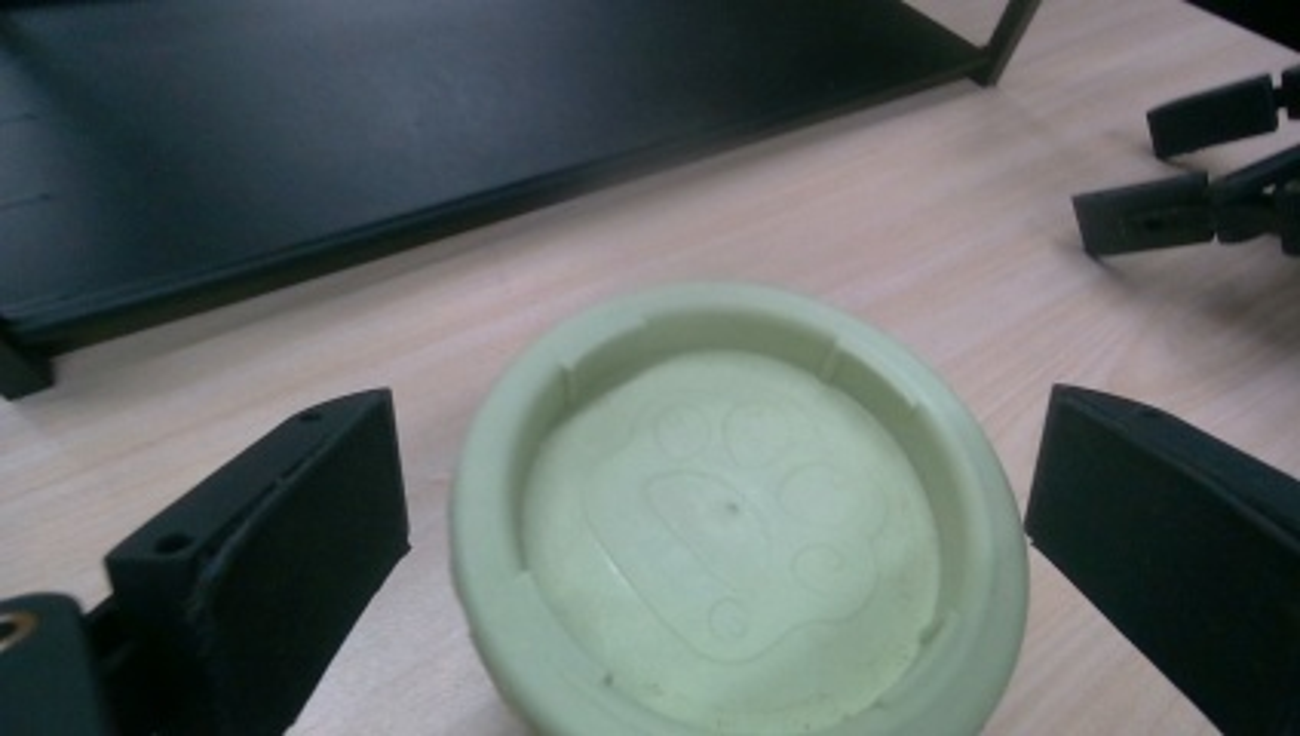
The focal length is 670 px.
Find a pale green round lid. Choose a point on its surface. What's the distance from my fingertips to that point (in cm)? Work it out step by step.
Where the fingertips would meet: at (707, 412), depth ≈ 11.4 cm
Pale green round lid: at (737, 541), depth ≈ 9.8 cm
Ahead = object depth − fingertip depth = 9.8 − 11.4 = -1.6 cm
Right of the fingertips ≈ 0.3 cm
Down from the fingertips ≈ 1.8 cm
Total distance = √(ahead² + right² + down²) = √((-1.6)² + 0.3² + 1.8²) = 2.4 cm
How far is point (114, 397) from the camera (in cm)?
17.5
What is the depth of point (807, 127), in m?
0.287
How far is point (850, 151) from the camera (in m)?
0.280
